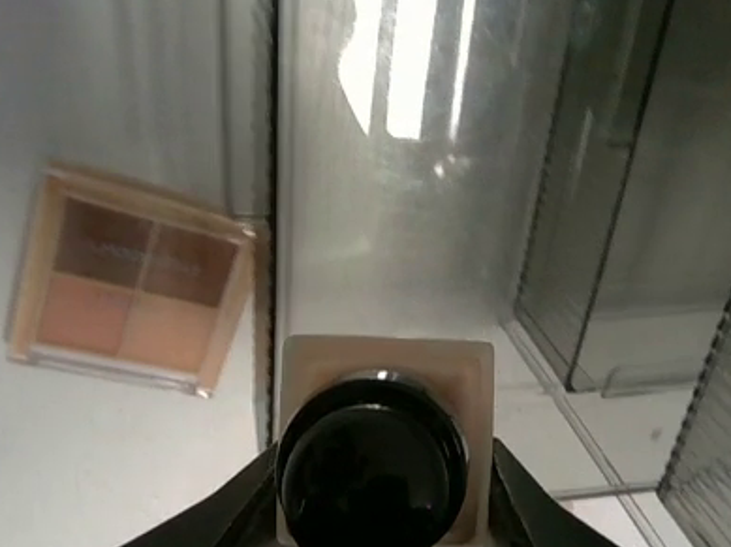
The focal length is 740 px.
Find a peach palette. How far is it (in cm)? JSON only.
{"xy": [136, 277], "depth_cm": 23.8}
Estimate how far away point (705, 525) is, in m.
0.18
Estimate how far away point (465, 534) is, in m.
0.11
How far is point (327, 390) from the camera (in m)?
0.10
